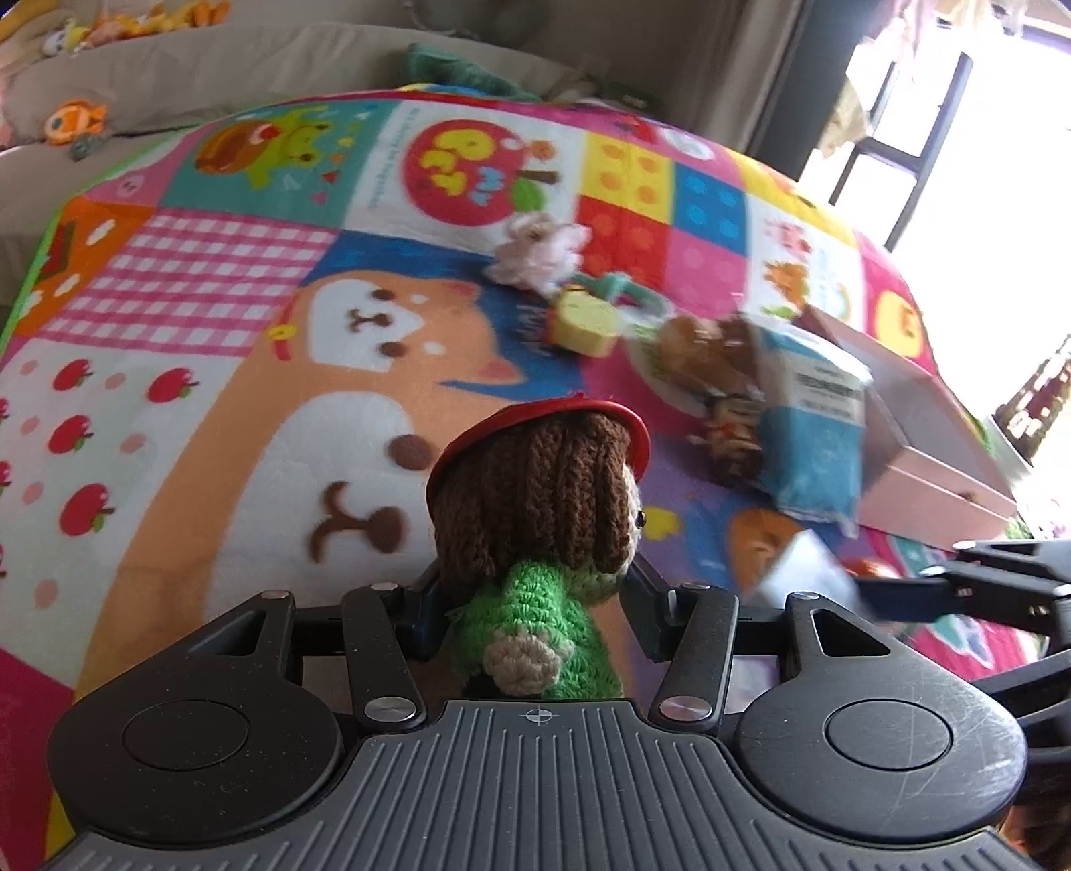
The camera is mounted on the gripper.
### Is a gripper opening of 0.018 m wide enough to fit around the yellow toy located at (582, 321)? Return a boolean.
false

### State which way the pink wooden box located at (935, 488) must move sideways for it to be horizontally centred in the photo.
left

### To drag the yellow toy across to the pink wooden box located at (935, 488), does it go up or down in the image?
down

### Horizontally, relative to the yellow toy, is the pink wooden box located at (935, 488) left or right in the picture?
right

